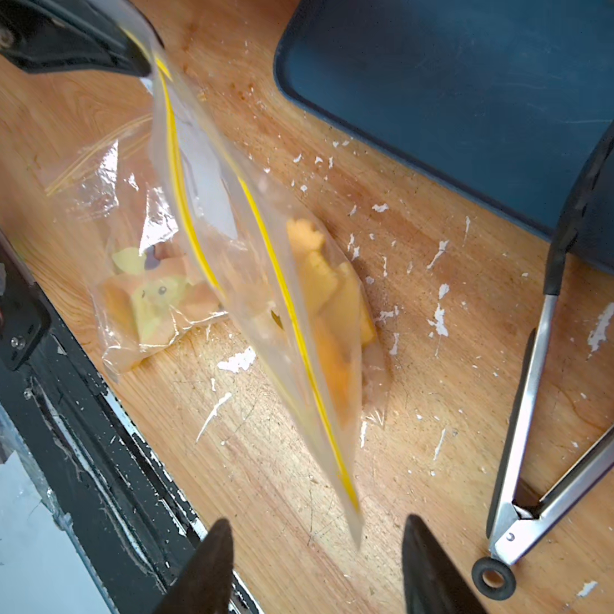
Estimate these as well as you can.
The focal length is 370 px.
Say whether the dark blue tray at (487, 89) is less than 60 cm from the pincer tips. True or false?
True

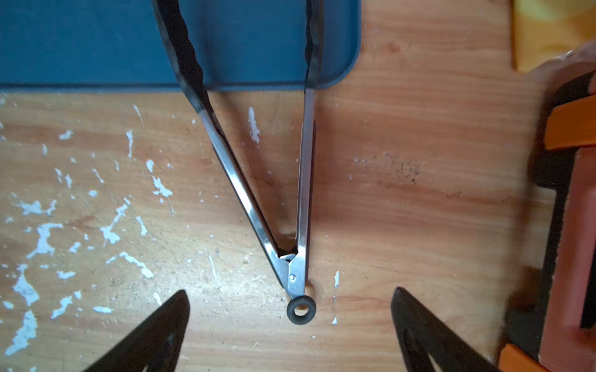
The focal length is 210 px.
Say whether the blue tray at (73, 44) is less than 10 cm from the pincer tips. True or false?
False

